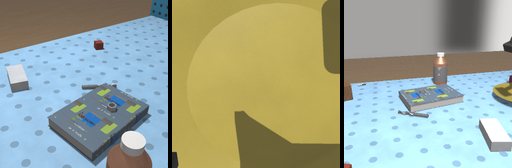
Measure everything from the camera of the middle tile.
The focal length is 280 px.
The depth gap between pixel (194,2) and the farther plate at (264,82) is 25 mm.
From the viewpoint of this photo, pixel (332,92) is 184 mm away.
The estimated depth of pixel (173,144) from the camera is 194 mm.
Pixel (239,16) lies at roughly 167 mm from the camera.
The Euclidean distance from the plate at (264,82) to pixel (173,144) measures 75 mm.
The camera is separated from pixel (244,56) by 176 mm.
From where the picture was taken, pixel (281,129) is about 196 mm away.
